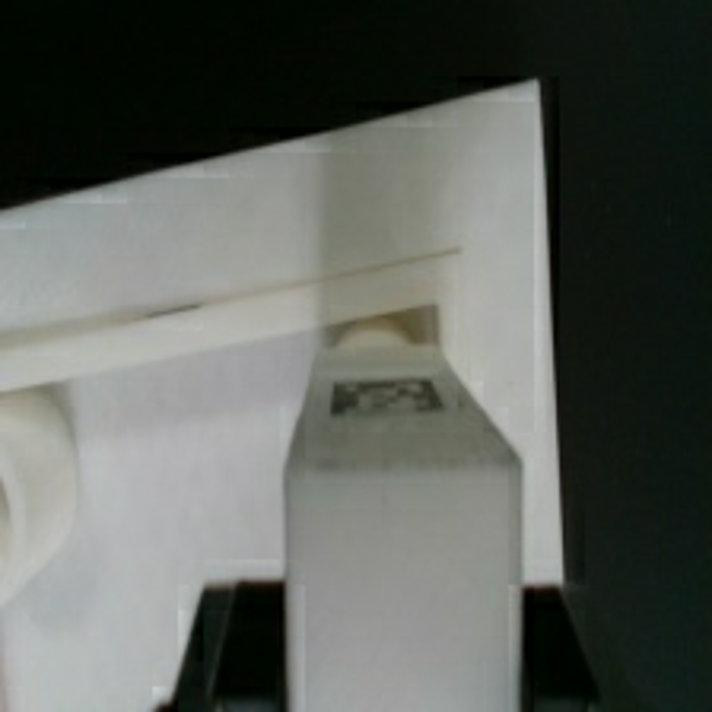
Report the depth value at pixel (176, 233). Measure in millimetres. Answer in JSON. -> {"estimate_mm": 131}
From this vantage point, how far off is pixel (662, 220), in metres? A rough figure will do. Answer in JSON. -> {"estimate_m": 0.15}
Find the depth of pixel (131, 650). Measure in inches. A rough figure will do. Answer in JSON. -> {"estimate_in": 7}
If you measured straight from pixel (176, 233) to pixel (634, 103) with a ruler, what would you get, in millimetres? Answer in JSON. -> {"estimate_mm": 128}
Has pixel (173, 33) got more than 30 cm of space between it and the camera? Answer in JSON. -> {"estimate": false}
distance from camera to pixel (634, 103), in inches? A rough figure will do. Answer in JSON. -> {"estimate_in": 6}
